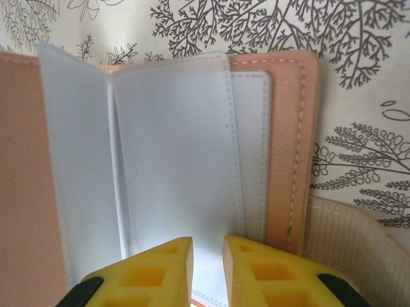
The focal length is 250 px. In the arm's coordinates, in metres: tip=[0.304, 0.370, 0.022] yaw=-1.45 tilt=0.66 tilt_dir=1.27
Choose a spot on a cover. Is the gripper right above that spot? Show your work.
Cover: at (296, 147)
Going straight down, the gripper lands at: (218, 242)
Error right in the picture: about 0.028 m
Error up in the picture: about 0.040 m
Picture right, in the arm's axes = (cos(yaw), sin(yaw)) = (cos(-1.45), sin(-1.45)) = (0.121, -0.993)
Picture up, in the arm's axes = (-sin(yaw), cos(yaw)) = (0.993, 0.121)
Move = error right * picture right + error up * picture up = 0.028 * (0.121, -0.993) + 0.040 * (0.993, 0.121) = (0.043, -0.023) m
New position = tip + move = (0.304, 0.370) + (0.043, -0.023) = (0.347, 0.347) m
Length of the move = sqrt(0.043^2 + (-0.023)^2) = 0.049 m
Lined up (within 0.02 m)? 0.049 >= 0.02, so no
